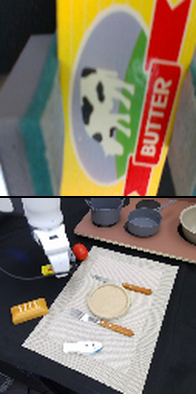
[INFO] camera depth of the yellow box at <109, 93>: 7 cm.
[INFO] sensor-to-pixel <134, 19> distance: 6 cm.
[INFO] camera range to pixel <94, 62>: 7 cm.
